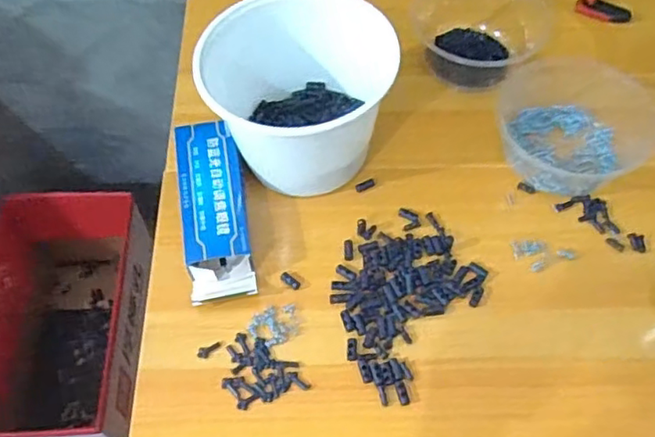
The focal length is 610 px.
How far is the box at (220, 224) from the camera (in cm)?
55.2
